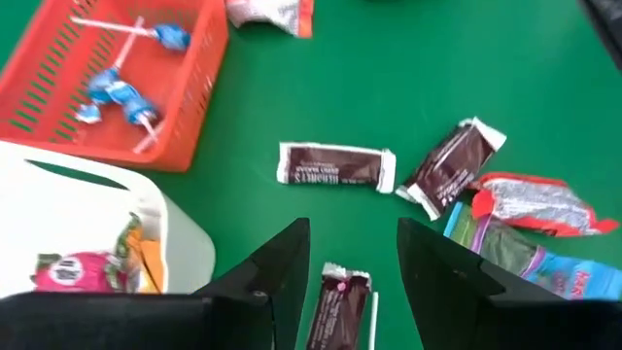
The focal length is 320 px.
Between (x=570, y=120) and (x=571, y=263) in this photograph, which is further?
(x=570, y=120)

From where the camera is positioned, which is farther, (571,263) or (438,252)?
(571,263)

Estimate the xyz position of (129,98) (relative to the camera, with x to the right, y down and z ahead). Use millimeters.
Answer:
(-135, -58, 229)

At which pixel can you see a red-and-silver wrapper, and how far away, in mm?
(535,203), 179 mm

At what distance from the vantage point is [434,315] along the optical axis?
0.075 meters

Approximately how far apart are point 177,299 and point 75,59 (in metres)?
0.267

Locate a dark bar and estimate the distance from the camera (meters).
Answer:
(334, 166), 0.206 meters

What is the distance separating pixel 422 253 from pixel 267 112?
18.2 cm

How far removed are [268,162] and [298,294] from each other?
0.148 metres

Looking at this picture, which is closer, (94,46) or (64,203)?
(64,203)

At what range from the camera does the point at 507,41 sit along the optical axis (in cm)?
24.8

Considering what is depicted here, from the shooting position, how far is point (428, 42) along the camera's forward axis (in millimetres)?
252

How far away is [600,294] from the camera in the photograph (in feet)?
0.531

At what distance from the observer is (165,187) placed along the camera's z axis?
22.1 cm

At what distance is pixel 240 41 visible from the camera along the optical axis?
0.262 meters

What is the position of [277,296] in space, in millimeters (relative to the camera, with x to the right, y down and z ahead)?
(-7, 24, 63)

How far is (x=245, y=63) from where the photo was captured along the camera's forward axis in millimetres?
254

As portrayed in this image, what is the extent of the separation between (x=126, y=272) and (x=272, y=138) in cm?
12.4

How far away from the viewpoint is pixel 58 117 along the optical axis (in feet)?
0.722
